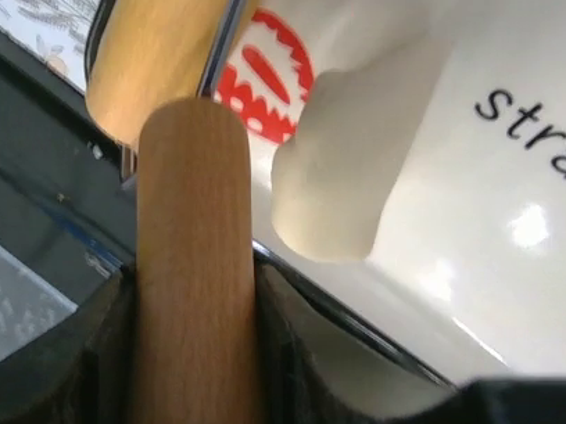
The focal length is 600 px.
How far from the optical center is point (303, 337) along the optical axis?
0.097 metres

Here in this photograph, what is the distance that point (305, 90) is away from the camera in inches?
8.27

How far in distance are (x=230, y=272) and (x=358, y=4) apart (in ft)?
0.333

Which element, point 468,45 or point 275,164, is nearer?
point 468,45

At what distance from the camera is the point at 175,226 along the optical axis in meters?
0.131

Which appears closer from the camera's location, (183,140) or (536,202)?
(183,140)

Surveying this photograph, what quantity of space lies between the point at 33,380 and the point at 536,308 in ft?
0.675

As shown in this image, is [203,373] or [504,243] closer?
[203,373]

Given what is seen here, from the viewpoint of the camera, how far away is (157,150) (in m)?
0.144

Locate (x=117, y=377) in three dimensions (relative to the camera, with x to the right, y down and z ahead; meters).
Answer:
(-0.031, 0.031, 0.109)

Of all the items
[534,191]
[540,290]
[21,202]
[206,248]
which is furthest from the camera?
[21,202]

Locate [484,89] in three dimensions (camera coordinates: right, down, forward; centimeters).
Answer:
(6.0, -3.7, 19.1)

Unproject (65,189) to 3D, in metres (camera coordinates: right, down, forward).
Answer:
(-0.110, -0.011, 0.291)

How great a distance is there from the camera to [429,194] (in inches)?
8.71

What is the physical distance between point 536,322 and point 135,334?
17.4 centimetres

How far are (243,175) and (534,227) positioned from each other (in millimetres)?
118

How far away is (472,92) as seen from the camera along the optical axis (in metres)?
0.192

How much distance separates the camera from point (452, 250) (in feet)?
0.765

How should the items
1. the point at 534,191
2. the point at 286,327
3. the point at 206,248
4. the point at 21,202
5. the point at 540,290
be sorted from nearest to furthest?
the point at 286,327 → the point at 206,248 → the point at 534,191 → the point at 540,290 → the point at 21,202

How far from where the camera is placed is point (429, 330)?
262 millimetres

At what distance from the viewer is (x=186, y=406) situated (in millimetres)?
108

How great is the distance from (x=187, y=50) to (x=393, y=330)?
0.155 meters

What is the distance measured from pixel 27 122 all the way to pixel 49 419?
0.780 ft
